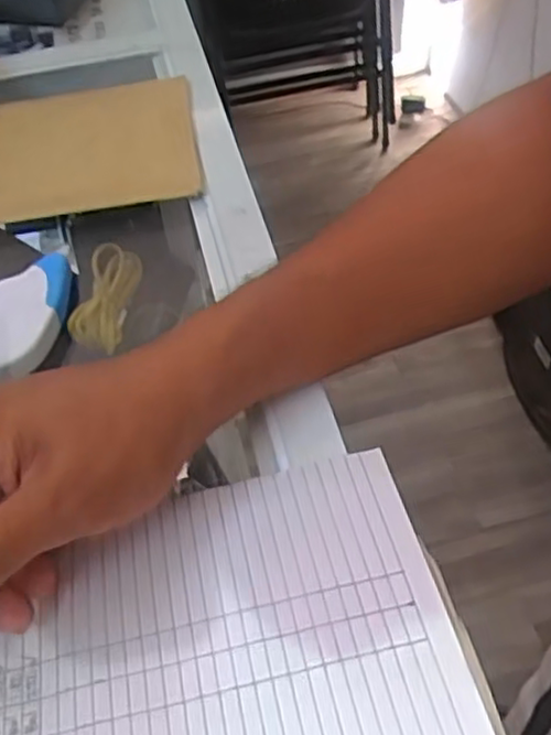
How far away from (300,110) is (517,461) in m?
1.241

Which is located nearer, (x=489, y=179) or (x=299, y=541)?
(x=299, y=541)

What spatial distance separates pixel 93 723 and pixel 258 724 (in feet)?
0.183

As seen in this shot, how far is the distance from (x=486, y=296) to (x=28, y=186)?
27.8cm

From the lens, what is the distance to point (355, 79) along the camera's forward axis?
7.233 feet

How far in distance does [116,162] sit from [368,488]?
26.6cm

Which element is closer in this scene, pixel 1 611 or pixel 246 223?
pixel 1 611

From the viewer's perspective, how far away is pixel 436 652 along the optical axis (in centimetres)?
26.1

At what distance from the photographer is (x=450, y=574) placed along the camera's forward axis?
139.7cm

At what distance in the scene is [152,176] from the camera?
1.472 ft

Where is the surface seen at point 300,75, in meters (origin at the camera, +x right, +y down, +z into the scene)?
(0.069, -0.825, 2.111)

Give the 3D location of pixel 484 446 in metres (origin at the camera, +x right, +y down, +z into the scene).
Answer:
(0.423, 0.160, 1.546)

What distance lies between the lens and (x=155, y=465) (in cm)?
28.0

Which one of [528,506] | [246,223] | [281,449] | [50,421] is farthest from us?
[528,506]

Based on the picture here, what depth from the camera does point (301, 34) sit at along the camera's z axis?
2.027m

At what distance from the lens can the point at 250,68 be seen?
2028mm

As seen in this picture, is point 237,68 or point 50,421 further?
point 237,68

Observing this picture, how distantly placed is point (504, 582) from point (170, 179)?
1.149m

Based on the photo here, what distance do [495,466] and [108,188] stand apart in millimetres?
1243

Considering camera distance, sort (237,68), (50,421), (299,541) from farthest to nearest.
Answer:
(237,68)
(299,541)
(50,421)

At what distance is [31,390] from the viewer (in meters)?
0.271

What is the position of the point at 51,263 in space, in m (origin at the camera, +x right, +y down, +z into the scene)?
(-0.121, -0.056, 0.402)

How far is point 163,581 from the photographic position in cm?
28.8
